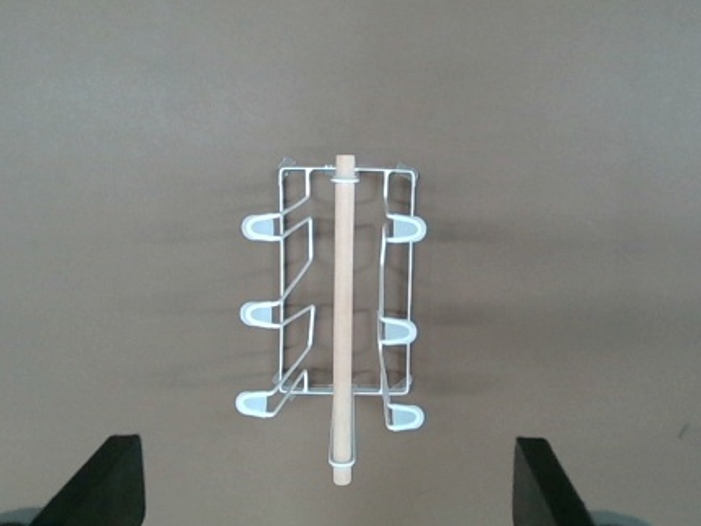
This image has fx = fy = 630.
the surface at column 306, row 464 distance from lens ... 67.4 centimeters
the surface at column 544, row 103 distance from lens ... 60.8 centimeters
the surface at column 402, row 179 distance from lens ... 62.1 centimeters
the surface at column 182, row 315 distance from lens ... 64.8 centimeters
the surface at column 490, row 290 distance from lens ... 64.1 centimeters
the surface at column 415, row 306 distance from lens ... 64.5 centimeters
